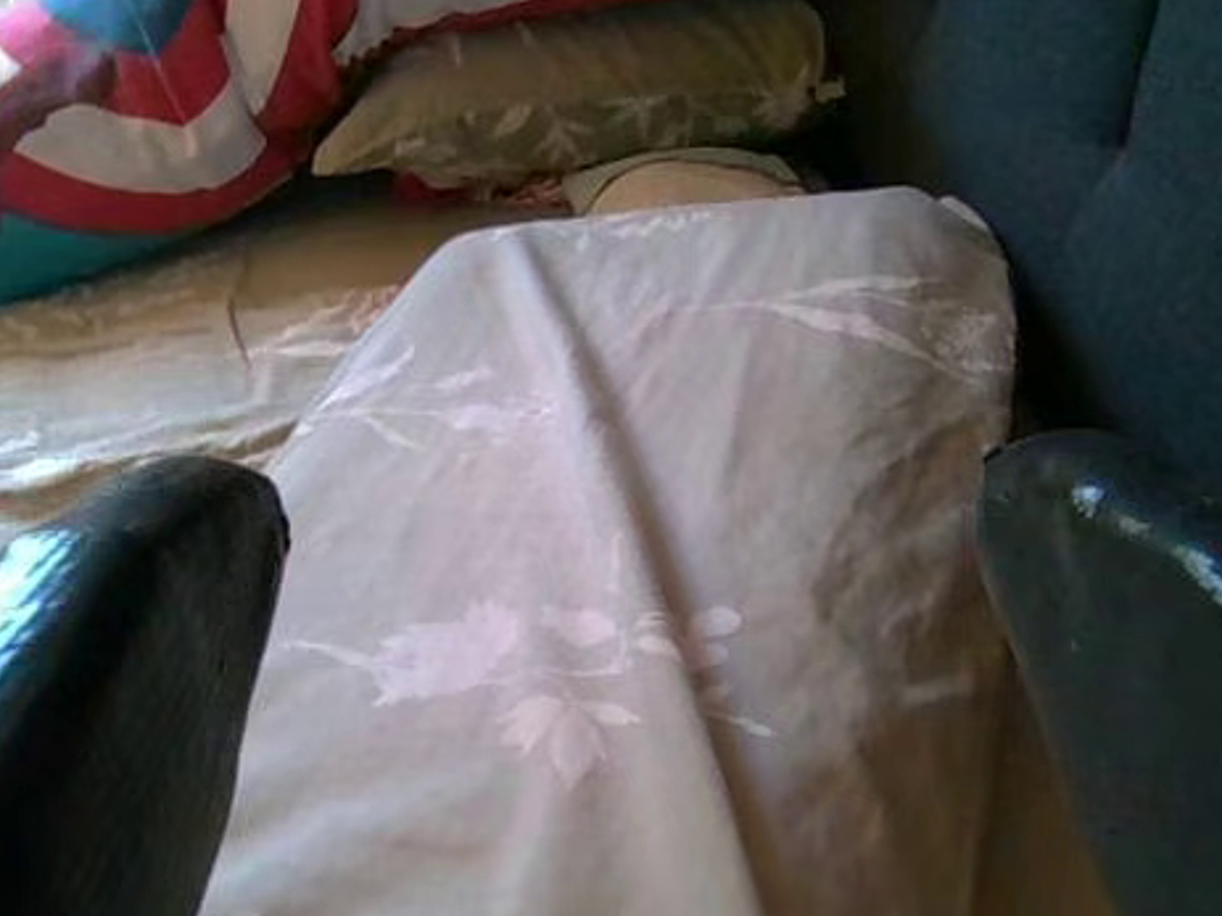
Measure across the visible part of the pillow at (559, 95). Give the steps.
Real span ~ 38.6 cm
Endpoints: (330, 132), (820, 54)
Span in pixels = sqrt((820 - 330)**2 + (132 - 54)**2) = 496 px
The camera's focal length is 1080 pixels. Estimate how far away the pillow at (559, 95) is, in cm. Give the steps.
Distance = focal length * real span / span in pixels = 1080 * 38.6 / 496 = 84.0 cm
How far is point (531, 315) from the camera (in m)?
0.579
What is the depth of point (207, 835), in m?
0.084
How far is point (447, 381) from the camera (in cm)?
55.9
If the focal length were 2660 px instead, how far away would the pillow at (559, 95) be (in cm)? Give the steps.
Distance = focal length * real span / span in pixels = 2660 * 38.6 / 496 = 207.0 cm
